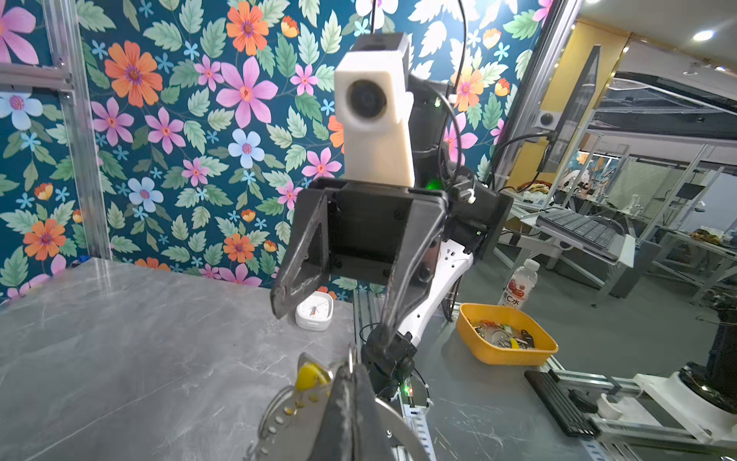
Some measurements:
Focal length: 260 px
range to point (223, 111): 0.62 metres
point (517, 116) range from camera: 0.62 metres
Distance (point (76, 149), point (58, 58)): 0.18 metres
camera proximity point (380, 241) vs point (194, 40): point (380, 241)
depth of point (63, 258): 0.63 metres
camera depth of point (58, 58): 0.54 metres
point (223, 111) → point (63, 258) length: 0.52 metres
